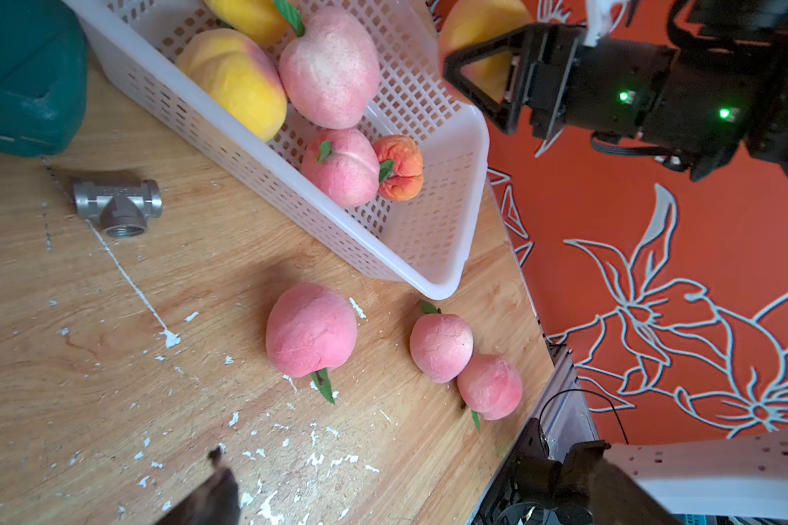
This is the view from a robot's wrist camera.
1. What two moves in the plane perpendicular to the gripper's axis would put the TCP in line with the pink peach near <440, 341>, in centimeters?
right by 4.1 cm, down by 12.6 cm
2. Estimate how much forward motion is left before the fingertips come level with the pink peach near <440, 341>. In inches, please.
9.8 in
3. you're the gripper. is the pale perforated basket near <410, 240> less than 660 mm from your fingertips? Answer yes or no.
yes
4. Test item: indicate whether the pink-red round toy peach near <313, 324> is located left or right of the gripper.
left
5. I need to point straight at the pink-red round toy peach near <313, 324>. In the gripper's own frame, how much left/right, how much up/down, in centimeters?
left by 7.0 cm, down by 5.1 cm
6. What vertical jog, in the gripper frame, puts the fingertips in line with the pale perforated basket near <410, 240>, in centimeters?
down by 3.9 cm
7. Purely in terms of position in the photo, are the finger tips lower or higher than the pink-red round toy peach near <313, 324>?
lower
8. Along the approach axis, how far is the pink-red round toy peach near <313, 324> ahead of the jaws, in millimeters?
162 mm
